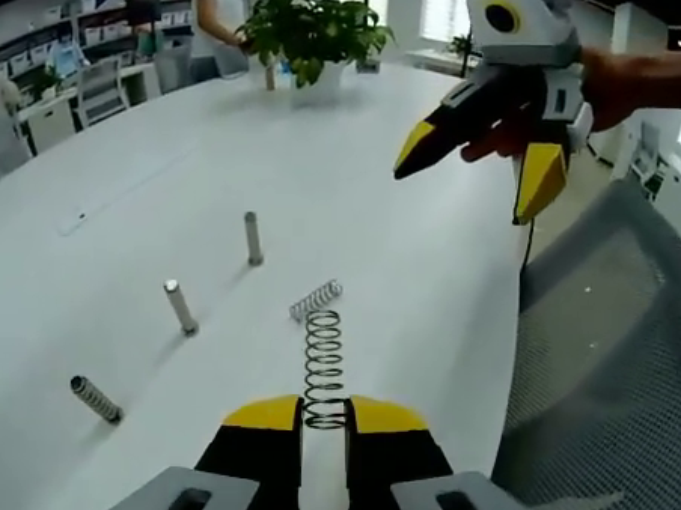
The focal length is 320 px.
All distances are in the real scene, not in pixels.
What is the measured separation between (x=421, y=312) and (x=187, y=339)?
209 mm

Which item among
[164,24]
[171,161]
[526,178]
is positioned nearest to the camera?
[526,178]

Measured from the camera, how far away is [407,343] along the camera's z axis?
0.845ft

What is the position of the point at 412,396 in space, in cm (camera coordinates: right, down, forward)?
(5.5, 10.7, 22.0)

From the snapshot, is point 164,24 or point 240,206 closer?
point 240,206

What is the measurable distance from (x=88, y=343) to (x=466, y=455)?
33.4 centimetres

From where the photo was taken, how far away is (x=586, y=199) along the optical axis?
2263mm

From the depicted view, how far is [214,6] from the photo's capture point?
3.443ft

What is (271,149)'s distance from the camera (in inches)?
21.19

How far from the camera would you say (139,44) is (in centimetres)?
274.6

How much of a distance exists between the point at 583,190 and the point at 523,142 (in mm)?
3204

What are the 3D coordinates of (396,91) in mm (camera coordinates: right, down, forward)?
(203, -579, 1008)

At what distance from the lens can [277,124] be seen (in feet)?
2.137

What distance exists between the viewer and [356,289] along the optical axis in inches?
11.84

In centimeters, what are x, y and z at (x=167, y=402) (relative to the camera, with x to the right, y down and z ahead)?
(-13.0, 11.3, 19.8)

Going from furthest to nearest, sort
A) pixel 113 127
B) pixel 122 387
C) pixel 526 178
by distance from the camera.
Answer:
pixel 113 127 → pixel 122 387 → pixel 526 178

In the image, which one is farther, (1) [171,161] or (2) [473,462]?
(1) [171,161]

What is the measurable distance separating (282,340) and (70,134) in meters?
2.912

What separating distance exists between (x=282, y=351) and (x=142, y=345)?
0.416 feet

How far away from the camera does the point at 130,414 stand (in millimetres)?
183

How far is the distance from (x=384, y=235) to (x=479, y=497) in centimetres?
32.8

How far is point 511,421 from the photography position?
226 mm
